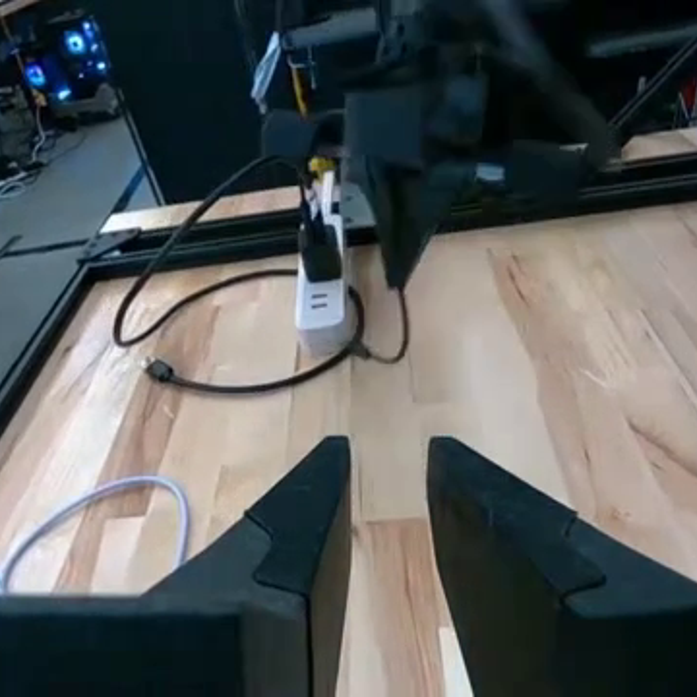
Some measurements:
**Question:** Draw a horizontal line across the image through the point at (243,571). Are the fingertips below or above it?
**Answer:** above

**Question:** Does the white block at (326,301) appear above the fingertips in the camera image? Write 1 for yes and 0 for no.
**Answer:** 1

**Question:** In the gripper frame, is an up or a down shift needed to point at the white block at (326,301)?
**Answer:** down

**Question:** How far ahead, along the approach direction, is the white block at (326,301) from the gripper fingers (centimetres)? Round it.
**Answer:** 42 centimeters

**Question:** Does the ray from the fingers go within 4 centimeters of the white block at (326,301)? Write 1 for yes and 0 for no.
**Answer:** 0

